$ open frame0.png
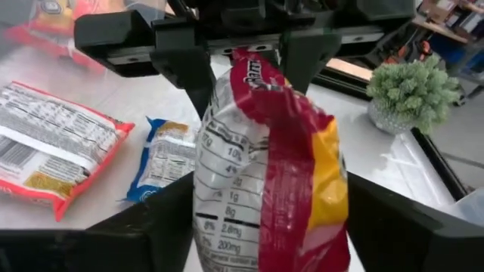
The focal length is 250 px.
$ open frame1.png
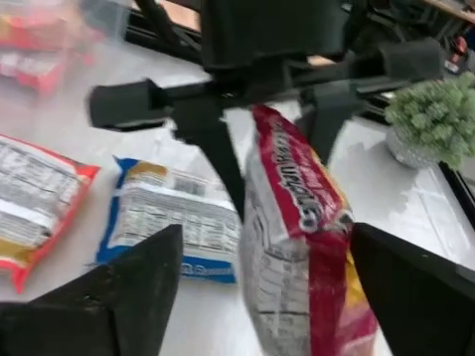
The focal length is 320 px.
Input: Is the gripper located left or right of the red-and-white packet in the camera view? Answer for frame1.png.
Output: left
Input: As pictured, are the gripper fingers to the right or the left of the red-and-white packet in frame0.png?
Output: right
